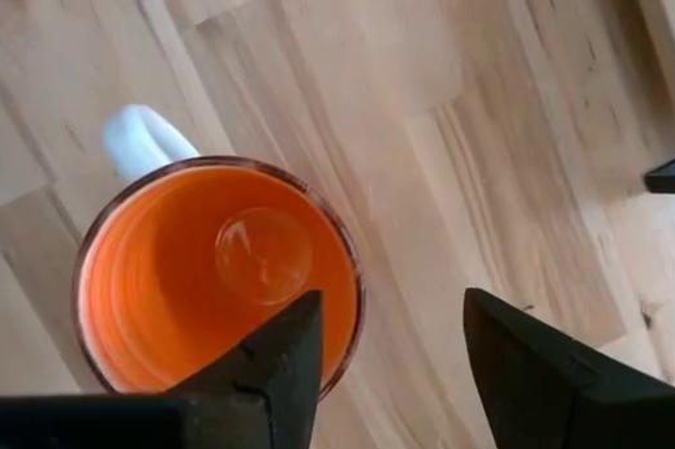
How far does the hand need to go straight ahead to be even with the orange mug at [218, 238] in inches? Tell me briefly.
=> Roughly 4.0 inches.
how far left-right is the orange mug at [218, 238] relative to the hand
(in inches) Tell me briefly.
=> 3.2 inches left, roughly.
